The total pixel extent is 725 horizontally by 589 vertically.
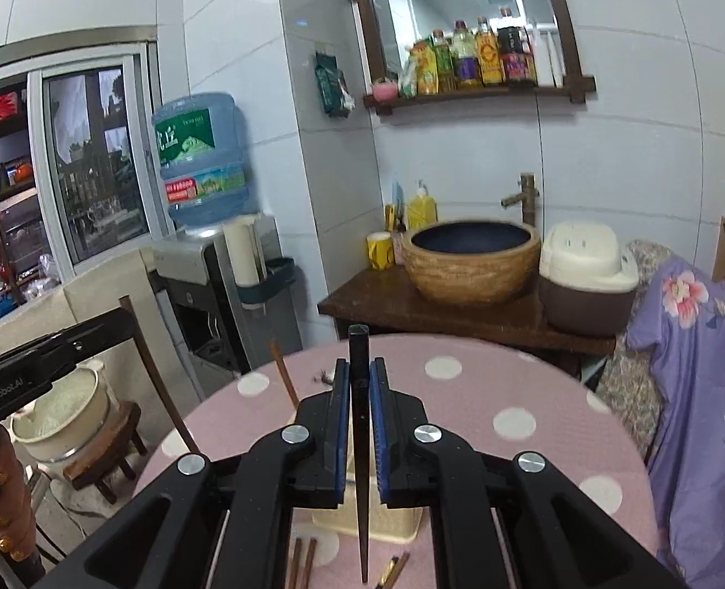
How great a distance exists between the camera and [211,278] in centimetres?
82.3

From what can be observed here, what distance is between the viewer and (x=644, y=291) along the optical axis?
0.574 meters

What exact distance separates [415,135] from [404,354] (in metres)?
0.774

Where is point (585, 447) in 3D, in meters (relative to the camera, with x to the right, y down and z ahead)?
(0.325, 0.226, 0.375)

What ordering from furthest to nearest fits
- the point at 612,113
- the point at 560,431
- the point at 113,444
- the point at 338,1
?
the point at 338,1
the point at 612,113
the point at 113,444
the point at 560,431

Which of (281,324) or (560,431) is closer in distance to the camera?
(560,431)

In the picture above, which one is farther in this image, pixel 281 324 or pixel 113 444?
pixel 281 324

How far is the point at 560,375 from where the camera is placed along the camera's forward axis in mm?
525

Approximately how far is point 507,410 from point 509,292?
357 millimetres

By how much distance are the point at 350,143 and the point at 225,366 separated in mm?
828

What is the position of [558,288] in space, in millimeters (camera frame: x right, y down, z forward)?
(389, -9, 588)

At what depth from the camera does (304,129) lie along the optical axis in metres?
0.836

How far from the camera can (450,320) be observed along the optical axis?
771 mm

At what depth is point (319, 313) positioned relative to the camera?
3.208ft

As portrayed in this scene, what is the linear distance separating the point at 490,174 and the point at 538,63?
0.405 metres

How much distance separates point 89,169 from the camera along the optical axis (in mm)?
784

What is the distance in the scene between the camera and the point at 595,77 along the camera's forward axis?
0.667 m

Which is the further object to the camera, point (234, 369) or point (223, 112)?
point (234, 369)

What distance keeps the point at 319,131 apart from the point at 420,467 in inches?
38.46

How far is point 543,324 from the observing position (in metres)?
0.678

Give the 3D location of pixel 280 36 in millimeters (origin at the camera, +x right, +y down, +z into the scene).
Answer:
(-223, -705, 706)

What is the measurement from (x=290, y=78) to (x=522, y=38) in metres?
0.663

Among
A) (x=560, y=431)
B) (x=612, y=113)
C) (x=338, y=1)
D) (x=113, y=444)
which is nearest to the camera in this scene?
(x=560, y=431)
